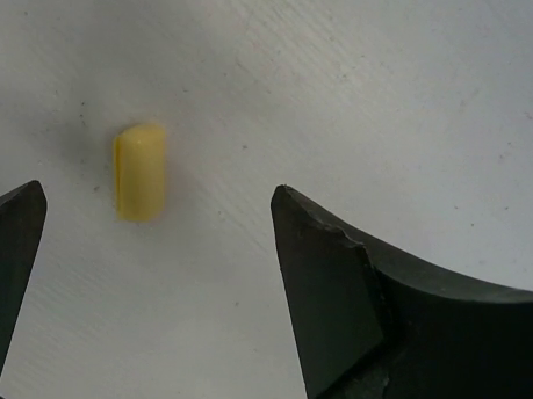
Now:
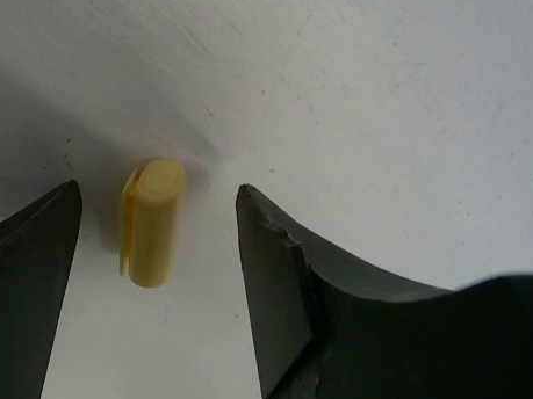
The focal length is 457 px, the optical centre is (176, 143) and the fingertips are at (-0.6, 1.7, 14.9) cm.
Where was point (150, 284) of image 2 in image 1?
[137, 219]
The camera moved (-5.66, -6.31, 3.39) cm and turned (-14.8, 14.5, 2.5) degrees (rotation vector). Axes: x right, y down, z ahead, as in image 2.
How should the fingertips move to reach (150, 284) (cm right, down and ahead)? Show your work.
Same point in image 1: (137, 219)
Lens distortion: small
With the camera's turn undone = (137, 219) rotated by (14.8, -14.5, -2.5) degrees = (17, 105)
Shift in y = 105 - 284 = -179 px
Pixels from centre = 105 - 143 = -38 px
Depth = (focal length * move down - pixels from centre * move ahead) / shift = (457 * (-6.31) - (-38) * 3.39) / (-179) = (-2883.67 - (-128.82)) / (-179) = -2754.85 / (-179) = 15.4 cm
Right of the camera = (x - centre x) * depth / focal length = (150 - 176) * 15.4 / 457 = -0.9 cm
Down from the camera = (y - centre y) * depth / focal length = (284 - 143) * 15.4 / 457 = 4.8 cm
From the fingertips = (right, down, depth) - fingertips = (-0.9, 4.8, 15.4) - (-0.6, 1.7, 14.9) = (-0.3, 3.1, 0.5) cm
Between the fingers? no
